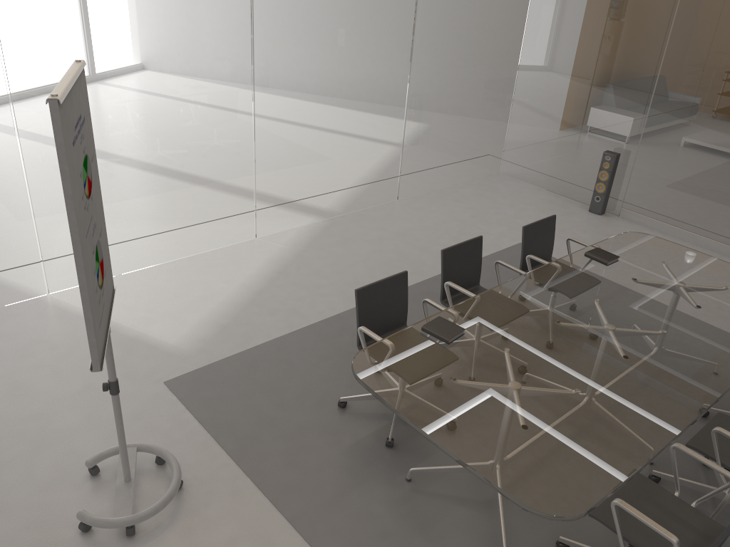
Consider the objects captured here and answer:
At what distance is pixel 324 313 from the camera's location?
194 inches

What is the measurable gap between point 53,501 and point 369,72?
180 inches

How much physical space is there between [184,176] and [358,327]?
2.39 metres

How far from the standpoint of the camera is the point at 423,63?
658 cm

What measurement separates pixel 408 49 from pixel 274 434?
427cm

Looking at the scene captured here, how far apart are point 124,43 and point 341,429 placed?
3119 mm

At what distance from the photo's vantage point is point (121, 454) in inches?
122

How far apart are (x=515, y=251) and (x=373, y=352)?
3305 mm

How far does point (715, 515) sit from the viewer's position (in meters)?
3.24

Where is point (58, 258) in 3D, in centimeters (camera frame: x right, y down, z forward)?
(-234, -12, 483)

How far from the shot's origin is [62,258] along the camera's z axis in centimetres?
485

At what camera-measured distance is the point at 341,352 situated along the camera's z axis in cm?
447

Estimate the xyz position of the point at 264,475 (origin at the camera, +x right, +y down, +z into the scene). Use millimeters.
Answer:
(-544, 1091, 3412)

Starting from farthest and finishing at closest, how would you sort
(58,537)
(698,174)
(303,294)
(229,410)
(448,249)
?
(698,174) → (303,294) → (448,249) → (229,410) → (58,537)

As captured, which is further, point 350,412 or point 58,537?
point 350,412

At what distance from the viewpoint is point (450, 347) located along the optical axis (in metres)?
3.33

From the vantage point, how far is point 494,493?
3408 mm

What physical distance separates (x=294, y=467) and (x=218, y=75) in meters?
3.22

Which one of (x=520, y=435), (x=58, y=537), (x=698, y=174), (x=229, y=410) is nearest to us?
(x=520, y=435)

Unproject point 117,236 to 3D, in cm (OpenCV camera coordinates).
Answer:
(-199, -30, 508)

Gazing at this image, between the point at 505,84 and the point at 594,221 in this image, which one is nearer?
the point at 594,221

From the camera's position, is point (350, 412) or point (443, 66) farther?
point (443, 66)

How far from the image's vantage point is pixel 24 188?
4.47 metres
